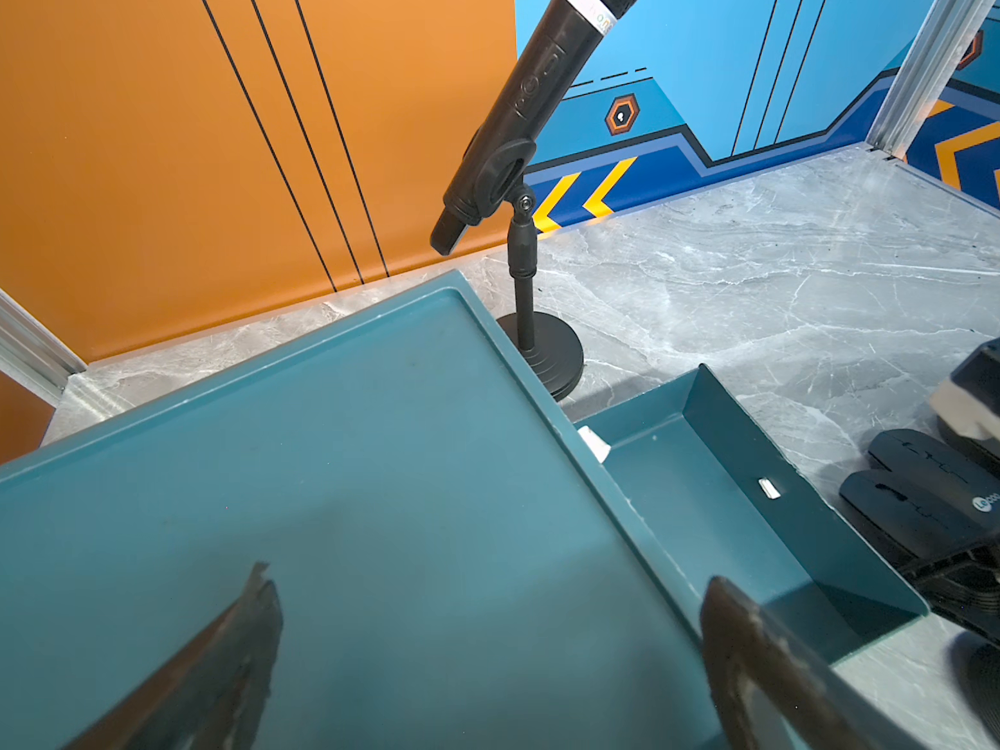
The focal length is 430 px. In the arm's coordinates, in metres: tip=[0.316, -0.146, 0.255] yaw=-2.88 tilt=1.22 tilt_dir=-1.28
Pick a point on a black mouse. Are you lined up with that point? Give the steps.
Black mouse: pixel (903, 451)
Spot straight below the gripper: (502, 630)
Error right in the image ≈ 0.299 m
Error up in the image ≈ 0.148 m
Image right, in the arm's axes = (cos(yaw), sin(yaw)) = (cos(-2.88), sin(-2.88)) = (-0.966, -0.259)
Image up, in the arm's axes = (-sin(yaw), cos(yaw)) = (0.259, -0.966)
Move = error right · image right + error up · image up = 0.299 · (-0.966, -0.259) + 0.148 · (0.259, -0.966) = (-0.251, -0.220) m
Target = tip + move = (0.316, -0.146) + (-0.251, -0.220) = (0.065, -0.366) m
Length of the move = √((-0.251)² + (-0.220)²) = 0.334 m
Lined up (within 0.02 m)? 0.334 ≥ 0.02, so no
